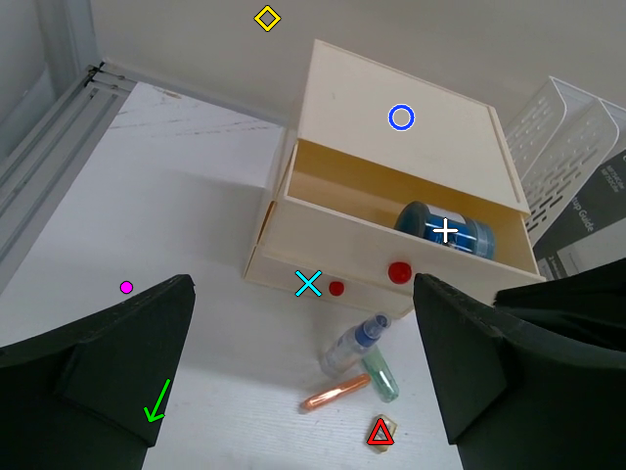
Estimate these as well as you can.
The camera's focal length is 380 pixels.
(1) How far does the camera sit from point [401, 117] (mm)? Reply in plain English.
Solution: From the lens, point [401, 117] is about 373 millimeters away.
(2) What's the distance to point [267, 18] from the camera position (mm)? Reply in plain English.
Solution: From the viewpoint of this photo, point [267, 18] is 574 millimeters away.
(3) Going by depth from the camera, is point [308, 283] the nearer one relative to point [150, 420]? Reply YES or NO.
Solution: NO
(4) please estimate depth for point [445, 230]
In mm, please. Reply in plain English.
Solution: The depth of point [445, 230] is 315 millimeters.
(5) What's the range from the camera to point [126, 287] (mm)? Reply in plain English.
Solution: In camera coordinates, point [126, 287] has a depth of 433 millimeters.
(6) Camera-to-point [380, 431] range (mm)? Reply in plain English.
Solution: The distance from the camera to point [380, 431] is 423 millimeters.
